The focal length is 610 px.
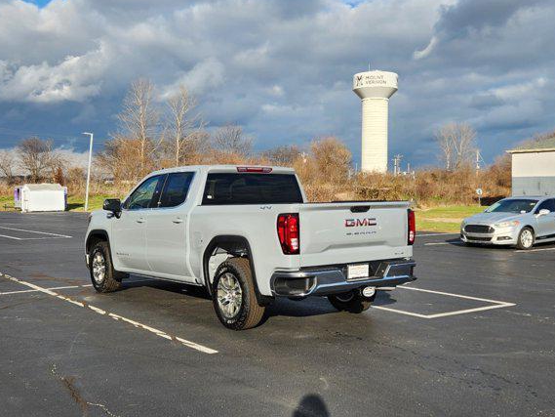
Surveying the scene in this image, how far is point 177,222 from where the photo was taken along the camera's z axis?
8130 millimetres

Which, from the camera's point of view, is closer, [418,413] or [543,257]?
[418,413]

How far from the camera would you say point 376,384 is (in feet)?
17.3

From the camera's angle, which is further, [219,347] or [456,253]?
[456,253]

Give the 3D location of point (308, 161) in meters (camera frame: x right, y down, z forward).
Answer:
(3.40, -5.10, 66.58)

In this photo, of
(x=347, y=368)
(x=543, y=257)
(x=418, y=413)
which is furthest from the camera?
(x=543, y=257)

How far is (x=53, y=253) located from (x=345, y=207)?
12.1 metres

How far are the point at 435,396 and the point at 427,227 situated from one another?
2284cm

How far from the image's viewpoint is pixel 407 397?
16.2 ft

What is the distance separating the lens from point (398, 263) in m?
7.42

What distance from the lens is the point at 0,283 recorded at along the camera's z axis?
11.1 metres

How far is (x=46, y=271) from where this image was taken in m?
13.0

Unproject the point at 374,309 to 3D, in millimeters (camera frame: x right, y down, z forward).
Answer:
(1374, 1430, 8683)

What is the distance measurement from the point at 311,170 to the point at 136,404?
57.7 meters

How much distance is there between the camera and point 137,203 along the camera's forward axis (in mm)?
9353

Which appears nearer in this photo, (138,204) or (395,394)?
(395,394)

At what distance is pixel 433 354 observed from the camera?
6223mm

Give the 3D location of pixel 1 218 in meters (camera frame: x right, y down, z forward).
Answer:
(-17.60, 0.62, 38.78)

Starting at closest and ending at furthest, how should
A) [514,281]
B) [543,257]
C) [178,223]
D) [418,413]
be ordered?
[418,413] < [178,223] < [514,281] < [543,257]

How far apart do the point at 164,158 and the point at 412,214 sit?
61.1 metres

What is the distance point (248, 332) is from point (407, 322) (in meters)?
2.08

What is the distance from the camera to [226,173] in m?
8.27

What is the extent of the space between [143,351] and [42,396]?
1.48 m
